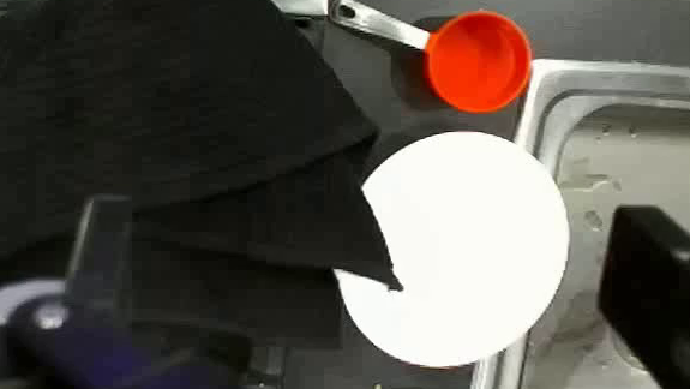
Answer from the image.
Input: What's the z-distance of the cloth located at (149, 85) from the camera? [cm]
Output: The depth is 49.5 cm.
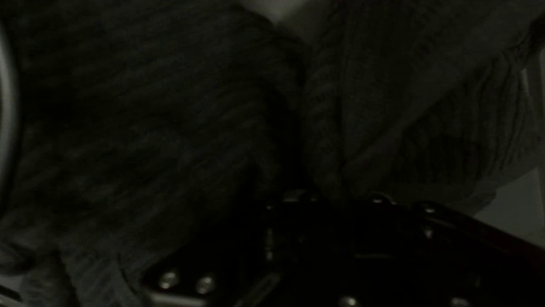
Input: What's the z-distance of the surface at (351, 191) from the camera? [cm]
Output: The depth is 13.3 cm.
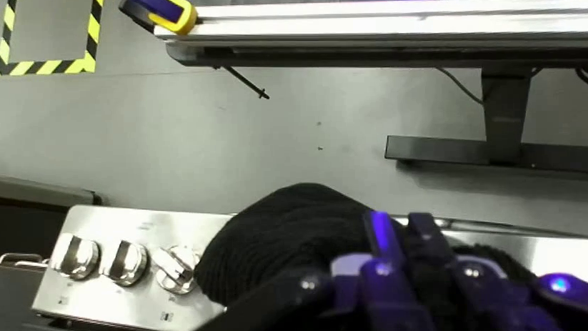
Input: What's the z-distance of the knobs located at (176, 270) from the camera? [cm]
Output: The depth is 53.4 cm.
